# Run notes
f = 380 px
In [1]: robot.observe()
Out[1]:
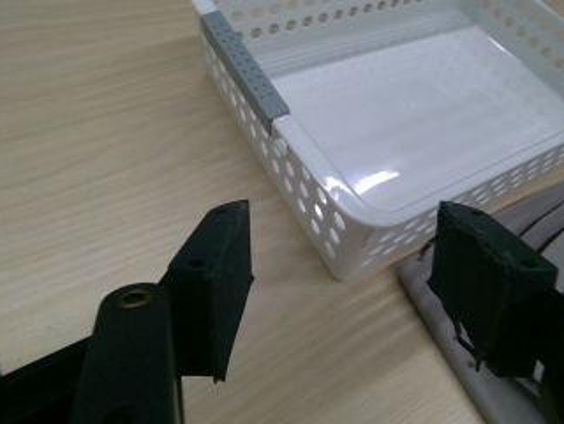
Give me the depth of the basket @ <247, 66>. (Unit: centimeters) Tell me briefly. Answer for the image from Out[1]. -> Around 18.0 centimeters.
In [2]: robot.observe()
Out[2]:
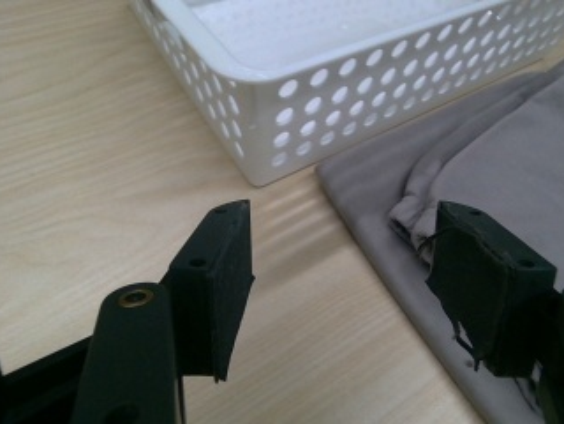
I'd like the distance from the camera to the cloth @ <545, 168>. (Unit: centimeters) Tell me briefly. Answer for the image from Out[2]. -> I'd estimate 21.3 centimeters.
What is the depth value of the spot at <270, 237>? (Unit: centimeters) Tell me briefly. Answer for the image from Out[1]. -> Around 22.7 centimeters.
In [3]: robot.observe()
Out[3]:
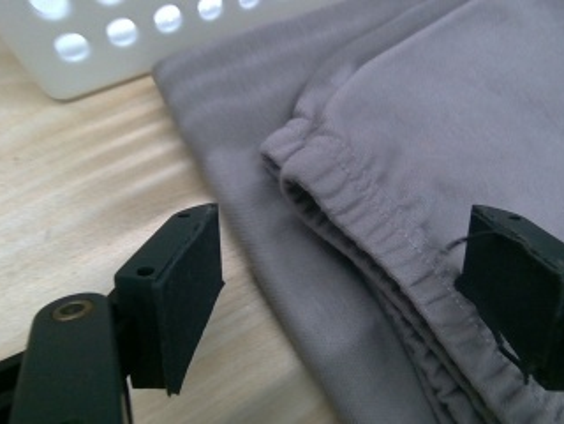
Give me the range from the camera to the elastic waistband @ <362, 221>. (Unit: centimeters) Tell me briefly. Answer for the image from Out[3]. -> About 9.8 centimeters.
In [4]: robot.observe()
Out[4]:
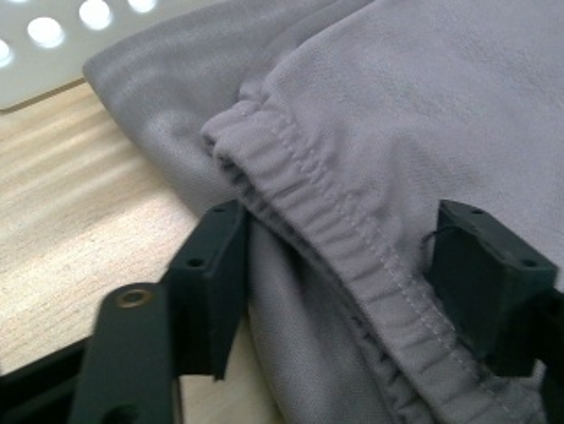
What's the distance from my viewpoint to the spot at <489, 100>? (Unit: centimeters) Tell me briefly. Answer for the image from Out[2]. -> Maybe 23.4 centimeters.
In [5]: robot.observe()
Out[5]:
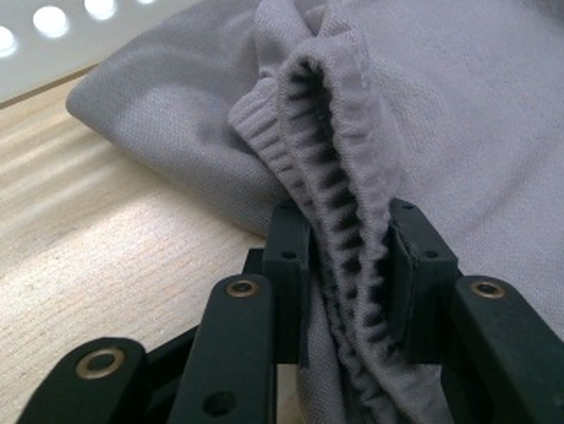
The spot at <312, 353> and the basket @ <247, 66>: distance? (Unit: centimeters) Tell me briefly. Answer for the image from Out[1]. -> It comes to 14.4 centimeters.
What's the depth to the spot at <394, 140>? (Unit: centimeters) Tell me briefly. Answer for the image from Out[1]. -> It's roughly 27.4 centimeters from the lens.
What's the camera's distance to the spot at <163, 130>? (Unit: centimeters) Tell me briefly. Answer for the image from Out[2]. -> About 23.0 centimeters from the camera.
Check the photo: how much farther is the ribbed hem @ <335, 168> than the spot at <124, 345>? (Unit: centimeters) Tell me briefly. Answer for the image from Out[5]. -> by 2.8 centimeters
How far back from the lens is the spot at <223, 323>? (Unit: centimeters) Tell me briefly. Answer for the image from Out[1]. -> I'd estimate 8.0 centimeters.
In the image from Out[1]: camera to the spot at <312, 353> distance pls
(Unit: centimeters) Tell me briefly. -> Roughly 19.4 centimeters from the viewpoint.
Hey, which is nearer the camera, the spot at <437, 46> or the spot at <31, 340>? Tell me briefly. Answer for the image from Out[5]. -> Looks like the spot at <31, 340>.
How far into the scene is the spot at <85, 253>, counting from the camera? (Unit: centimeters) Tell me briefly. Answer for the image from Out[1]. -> That's 21.5 centimeters.
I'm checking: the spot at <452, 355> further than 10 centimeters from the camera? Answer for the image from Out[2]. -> Yes
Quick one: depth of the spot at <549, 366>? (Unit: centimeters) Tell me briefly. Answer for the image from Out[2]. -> Roughly 6.7 centimeters.
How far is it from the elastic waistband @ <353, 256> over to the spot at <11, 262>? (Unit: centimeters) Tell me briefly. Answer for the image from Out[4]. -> 9.7 centimeters or so.
